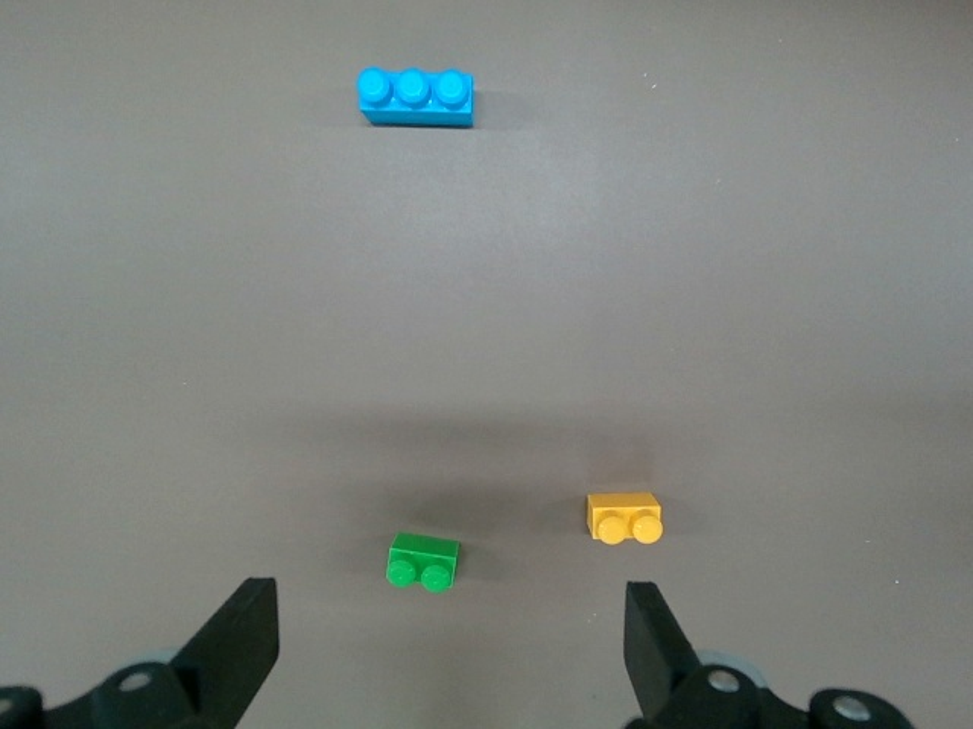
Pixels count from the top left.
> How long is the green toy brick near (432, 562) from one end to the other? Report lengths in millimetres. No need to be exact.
60 mm
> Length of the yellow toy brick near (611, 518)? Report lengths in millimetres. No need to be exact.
66 mm
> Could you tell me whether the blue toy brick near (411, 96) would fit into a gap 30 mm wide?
no
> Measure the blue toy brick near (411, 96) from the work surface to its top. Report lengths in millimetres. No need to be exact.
49 mm
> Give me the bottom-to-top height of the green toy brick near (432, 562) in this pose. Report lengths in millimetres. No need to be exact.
52 mm
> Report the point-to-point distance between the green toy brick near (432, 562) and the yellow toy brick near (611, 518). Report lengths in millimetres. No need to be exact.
168 mm
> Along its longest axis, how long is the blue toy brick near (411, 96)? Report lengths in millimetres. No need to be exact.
93 mm
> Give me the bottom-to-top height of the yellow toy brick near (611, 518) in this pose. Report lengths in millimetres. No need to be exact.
51 mm
